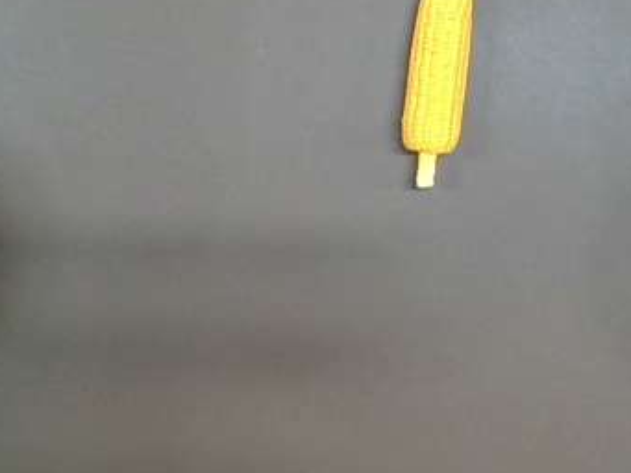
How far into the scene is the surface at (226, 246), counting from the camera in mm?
662 mm
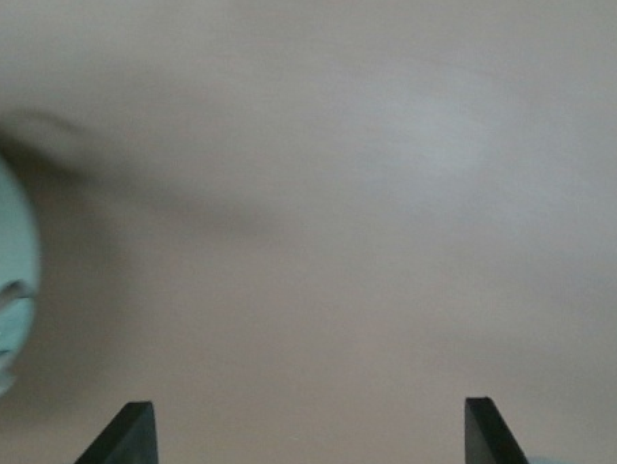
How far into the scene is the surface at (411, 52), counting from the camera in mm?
422 mm
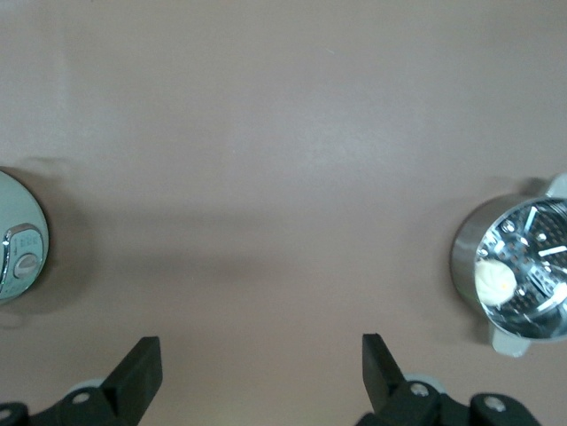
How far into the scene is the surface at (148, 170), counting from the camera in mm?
595 mm
